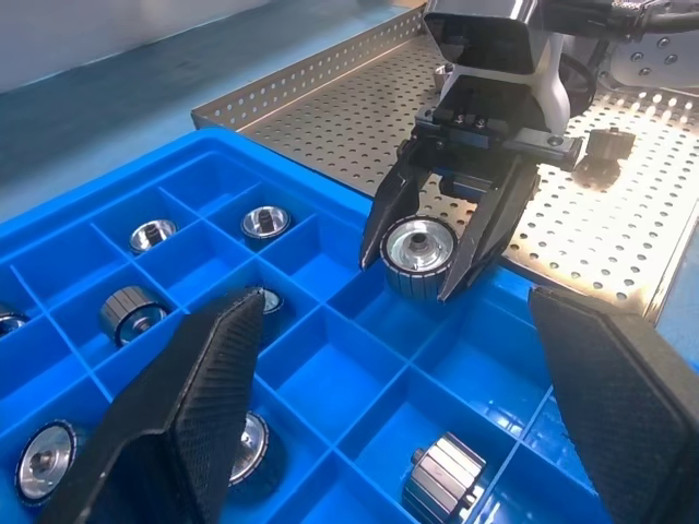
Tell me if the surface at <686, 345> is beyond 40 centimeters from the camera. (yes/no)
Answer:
No
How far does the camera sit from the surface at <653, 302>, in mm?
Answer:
247 millimeters
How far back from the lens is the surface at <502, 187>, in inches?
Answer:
7.5 inches
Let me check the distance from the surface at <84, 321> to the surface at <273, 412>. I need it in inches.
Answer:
5.1 inches
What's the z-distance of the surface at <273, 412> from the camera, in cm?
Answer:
20.5 centimeters
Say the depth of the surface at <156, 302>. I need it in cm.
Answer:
24.0 centimeters
